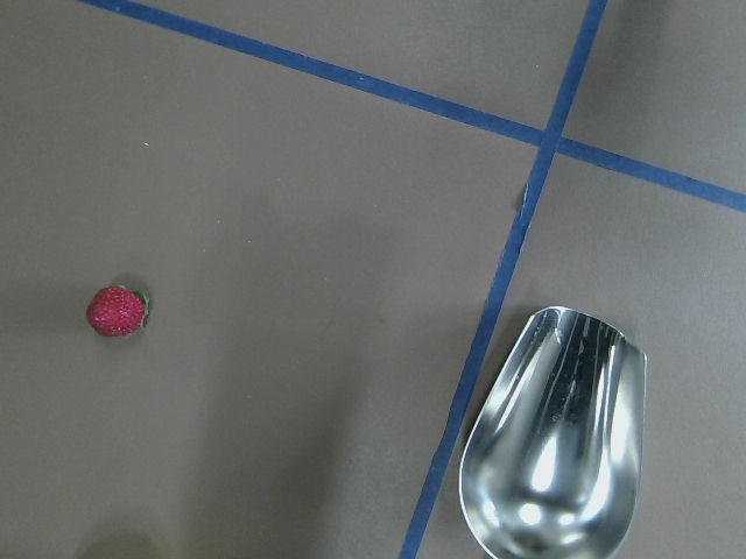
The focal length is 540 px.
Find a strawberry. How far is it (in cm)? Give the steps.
Pixel: (118, 309)
Endpoints: (117, 285), (117, 335)
Size in pixels = 335 − 285 = 50 px
True size ≈ 3.1 cm
Depth = focal length × true size / size in pixels = 540 × 3.1 / 50 = 33.5 cm
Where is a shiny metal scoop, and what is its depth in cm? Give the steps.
Pixel: (550, 472)
Endpoints: (472, 430), (641, 439)
Size in pixels = √((641 − 472)² + (439 − 430)²) = 169 px
True size ≈ 9.7 cm
Depth = focal length × true size / size in pixels = 540 × 9.7 / 169 = 31.0 cm
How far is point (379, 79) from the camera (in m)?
0.338
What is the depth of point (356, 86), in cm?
33.8
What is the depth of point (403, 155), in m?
0.337
